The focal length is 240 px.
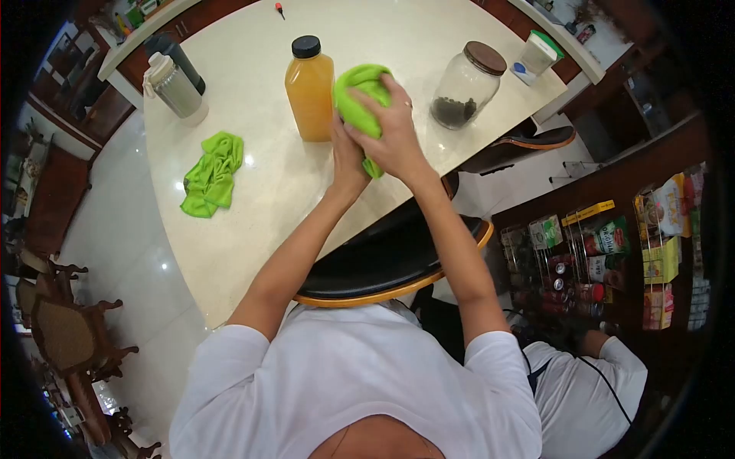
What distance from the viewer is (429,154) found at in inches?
19.06

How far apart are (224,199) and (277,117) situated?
21.6 cm

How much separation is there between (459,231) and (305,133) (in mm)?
329

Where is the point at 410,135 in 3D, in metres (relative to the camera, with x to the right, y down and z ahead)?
(0.063, -0.114, 0.279)

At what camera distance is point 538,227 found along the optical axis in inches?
31.30

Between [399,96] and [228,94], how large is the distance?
1.547 ft

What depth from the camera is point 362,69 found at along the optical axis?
10.26 inches

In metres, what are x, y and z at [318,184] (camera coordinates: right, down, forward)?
(-0.084, -0.080, 0.450)

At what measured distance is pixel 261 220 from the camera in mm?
432

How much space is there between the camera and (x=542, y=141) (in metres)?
0.48

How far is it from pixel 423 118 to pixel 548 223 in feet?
2.45

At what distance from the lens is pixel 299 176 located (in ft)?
1.48

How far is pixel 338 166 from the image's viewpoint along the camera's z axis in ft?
1.17

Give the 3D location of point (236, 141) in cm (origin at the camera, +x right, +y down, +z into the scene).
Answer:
(-27.2, -18.4, 43.8)

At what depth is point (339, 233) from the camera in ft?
1.44

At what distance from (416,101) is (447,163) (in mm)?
180

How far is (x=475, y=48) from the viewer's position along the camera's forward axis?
11.78 inches

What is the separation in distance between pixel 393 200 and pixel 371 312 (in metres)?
0.22
